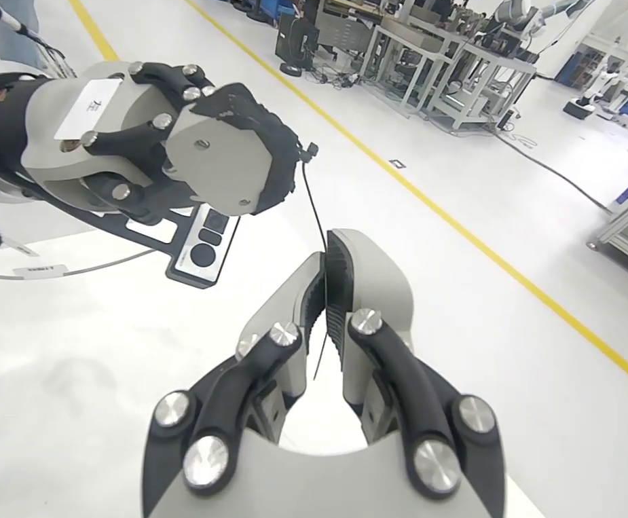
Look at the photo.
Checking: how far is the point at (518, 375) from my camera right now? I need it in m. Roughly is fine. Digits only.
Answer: 1.39
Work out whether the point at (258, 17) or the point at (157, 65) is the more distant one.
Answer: point at (258, 17)
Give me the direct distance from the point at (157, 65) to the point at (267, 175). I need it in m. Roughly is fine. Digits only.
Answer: 0.07
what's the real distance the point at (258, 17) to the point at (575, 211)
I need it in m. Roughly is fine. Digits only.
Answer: 4.89
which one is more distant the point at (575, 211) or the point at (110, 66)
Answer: point at (575, 211)
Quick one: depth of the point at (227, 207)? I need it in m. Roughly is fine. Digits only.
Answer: 0.15
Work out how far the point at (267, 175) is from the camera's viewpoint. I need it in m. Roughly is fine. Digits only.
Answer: 0.14
